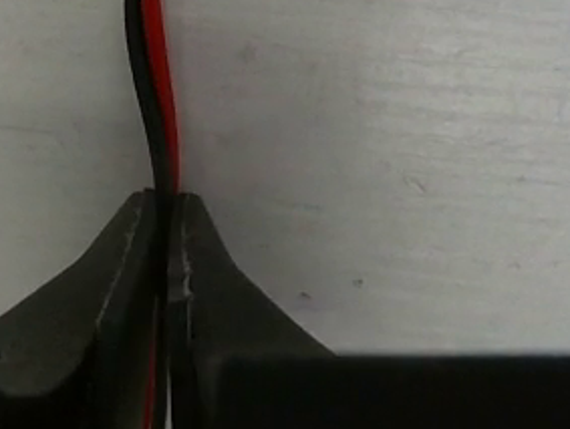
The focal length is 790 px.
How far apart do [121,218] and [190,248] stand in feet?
0.064

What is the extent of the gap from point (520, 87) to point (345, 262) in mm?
45

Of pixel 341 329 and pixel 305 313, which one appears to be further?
pixel 341 329

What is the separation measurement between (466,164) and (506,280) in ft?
0.084

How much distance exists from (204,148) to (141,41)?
2.3cm

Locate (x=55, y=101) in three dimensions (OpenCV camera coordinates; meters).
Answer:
(-0.042, -0.020, 0.139)

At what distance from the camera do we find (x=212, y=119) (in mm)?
141

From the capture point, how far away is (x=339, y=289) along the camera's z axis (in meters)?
0.157

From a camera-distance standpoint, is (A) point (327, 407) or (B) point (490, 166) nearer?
(A) point (327, 407)

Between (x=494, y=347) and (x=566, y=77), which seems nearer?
(x=566, y=77)

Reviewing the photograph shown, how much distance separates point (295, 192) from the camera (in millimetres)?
147

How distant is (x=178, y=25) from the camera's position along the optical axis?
13.3 cm

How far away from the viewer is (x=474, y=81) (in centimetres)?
13.7

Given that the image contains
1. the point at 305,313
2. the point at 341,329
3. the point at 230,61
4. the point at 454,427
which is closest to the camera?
the point at 454,427

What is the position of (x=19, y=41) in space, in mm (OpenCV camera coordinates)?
(-47, -31, 134)

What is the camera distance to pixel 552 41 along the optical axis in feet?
0.438

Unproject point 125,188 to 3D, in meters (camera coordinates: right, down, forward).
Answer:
(-0.030, -0.005, 0.147)

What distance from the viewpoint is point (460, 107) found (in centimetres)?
13.9

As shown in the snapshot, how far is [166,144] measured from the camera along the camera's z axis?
14.1 cm

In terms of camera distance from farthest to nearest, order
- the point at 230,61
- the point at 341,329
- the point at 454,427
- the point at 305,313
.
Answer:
the point at 341,329, the point at 230,61, the point at 305,313, the point at 454,427

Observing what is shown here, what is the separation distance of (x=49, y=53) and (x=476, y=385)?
0.118 metres

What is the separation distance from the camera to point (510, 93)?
0.452 feet
